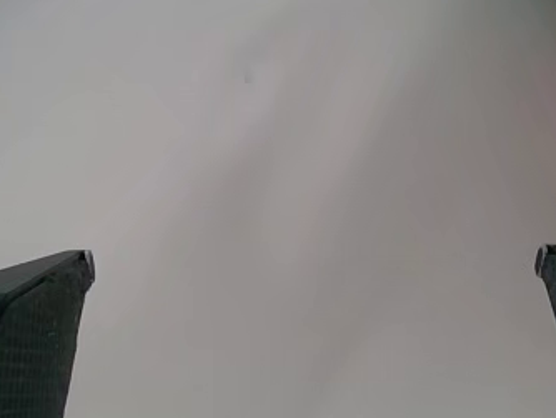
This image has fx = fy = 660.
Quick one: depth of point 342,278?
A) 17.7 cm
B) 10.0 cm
A
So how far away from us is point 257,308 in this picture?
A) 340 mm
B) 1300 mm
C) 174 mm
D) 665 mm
C
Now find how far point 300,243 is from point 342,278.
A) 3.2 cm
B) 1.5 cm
B
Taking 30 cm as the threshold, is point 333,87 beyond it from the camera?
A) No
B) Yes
A
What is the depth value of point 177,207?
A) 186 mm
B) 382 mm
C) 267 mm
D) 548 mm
A
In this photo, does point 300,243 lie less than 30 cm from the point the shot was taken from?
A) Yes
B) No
A
